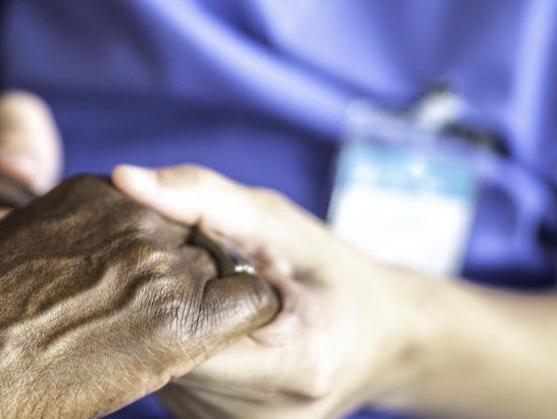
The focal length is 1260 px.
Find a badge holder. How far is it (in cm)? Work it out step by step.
Position in the image: (406, 185)
Edge pixels: (396, 112), (419, 270)
Apparent size = √((419 - 396)² + (270 - 112)²) = 160 px
Physical size ≈ 9.5 cm
Distance from the camera = focal length × physical size / apparent size = 1260 × 9.5 / 160 = 74.8 cm
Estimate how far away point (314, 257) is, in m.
0.583
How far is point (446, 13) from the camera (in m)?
0.712
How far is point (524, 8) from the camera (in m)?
0.685
